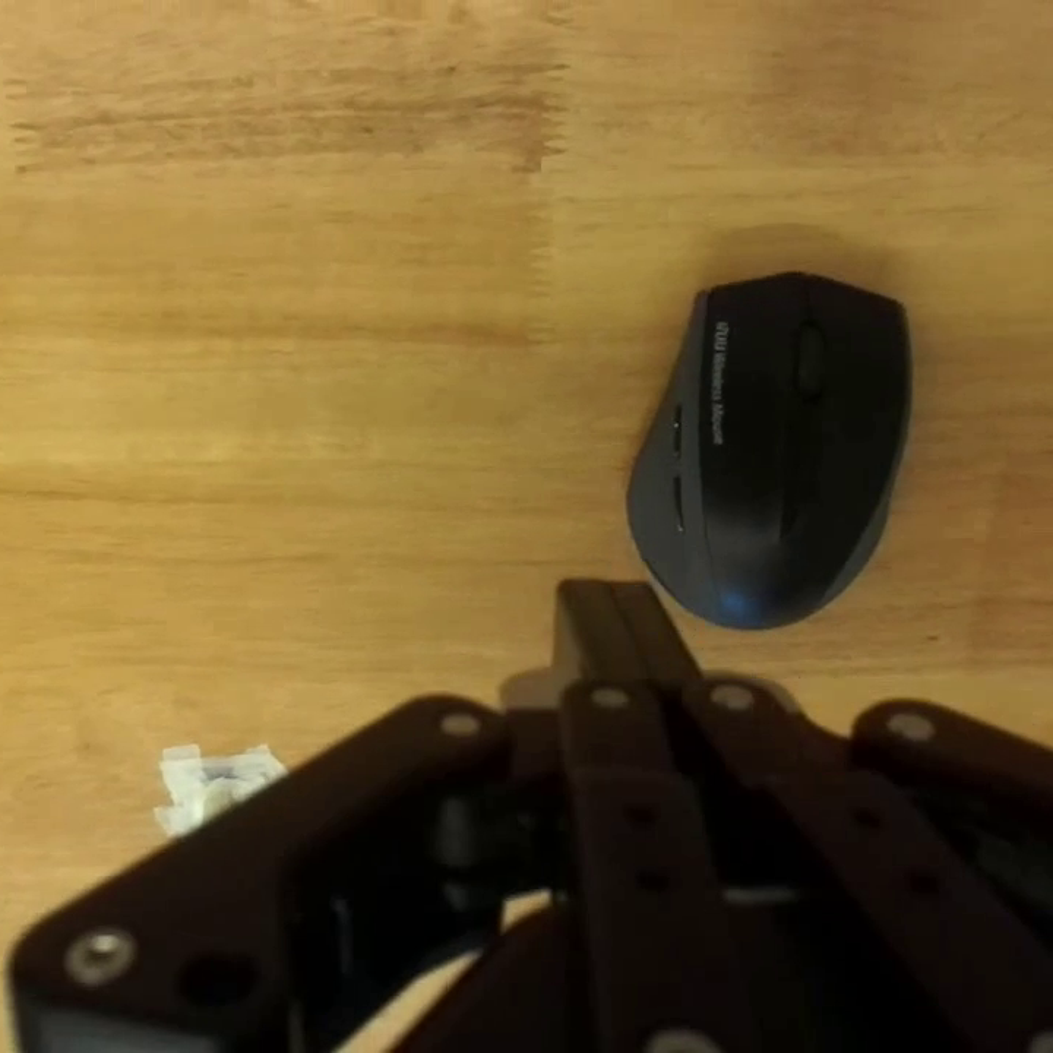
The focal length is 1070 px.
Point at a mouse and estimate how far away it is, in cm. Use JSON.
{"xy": [761, 480], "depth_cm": 27.6}
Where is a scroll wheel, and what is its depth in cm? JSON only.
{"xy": [806, 334], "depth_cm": 26.6}
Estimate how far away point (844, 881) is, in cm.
8.9
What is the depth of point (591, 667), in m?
0.14
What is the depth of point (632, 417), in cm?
29.7
